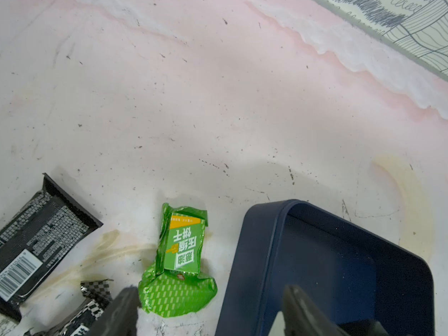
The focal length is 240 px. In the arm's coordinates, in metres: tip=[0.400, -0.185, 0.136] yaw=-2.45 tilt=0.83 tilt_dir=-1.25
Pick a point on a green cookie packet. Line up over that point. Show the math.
Green cookie packet: pixel (176, 289)
Where the gripper would land: (162, 271)
Error right in the picture ≈ 0.010 m
Error up in the picture ≈ -0.013 m
Picture right, in the arm's axes = (cos(yaw), sin(yaw)) = (cos(-2.45), sin(-2.45)) = (-0.770, -0.638)
Picture up, in the arm's axes = (-sin(yaw), cos(yaw)) = (0.638, -0.770)
Move = error right × picture right + error up × picture up = 0.010 × (-0.770, -0.638) + (-0.013) × (0.638, -0.770) = (-0.016, 0.004) m
Goal = tip + move = (0.400, -0.185) + (-0.016, 0.004) = (0.384, -0.181) m
Length of the move = √((-0.016)² + 0.004²) = 0.016 m
Already lined up (within 0.02 m)? 0.016 < 0.02, so yes
